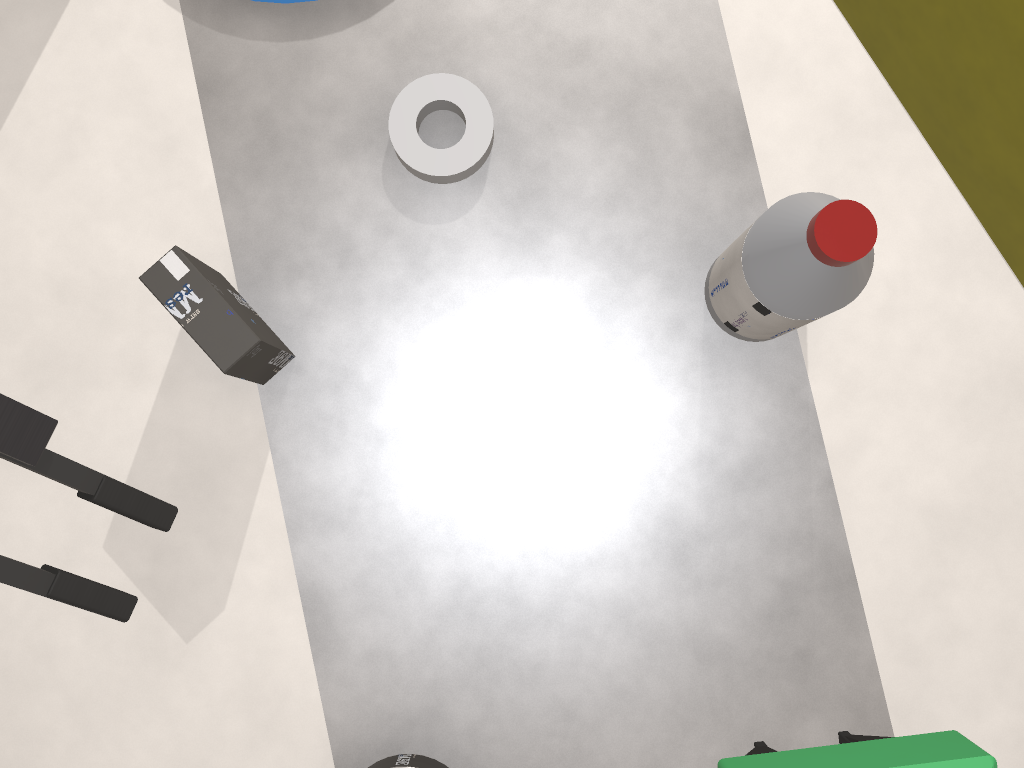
**Can you estimate how far the roll of tape at (429, 101) is from the box at (216, 317)? No need to be exact.**
The box at (216, 317) and the roll of tape at (429, 101) are 20 centimetres apart.

**farther from camera: the roll of tape or the bottle?**
Seen from the camera, of the roll of tape and the bottle the further one is the roll of tape.

**The roll of tape: how wide? No need to be exact.**
To fit around the roll of tape, the fingers should spread 7 centimetres.

